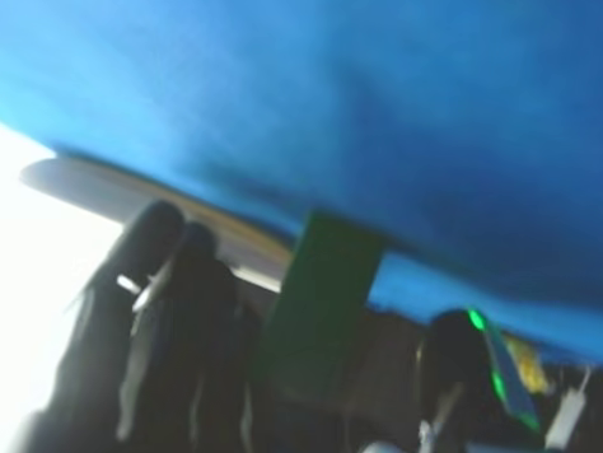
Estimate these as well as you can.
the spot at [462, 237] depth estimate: 98 millimetres
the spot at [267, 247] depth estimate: 192 millimetres
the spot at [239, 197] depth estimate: 153 millimetres
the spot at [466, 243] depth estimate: 102 millimetres
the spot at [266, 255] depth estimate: 191 millimetres
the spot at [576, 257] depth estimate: 81 millimetres
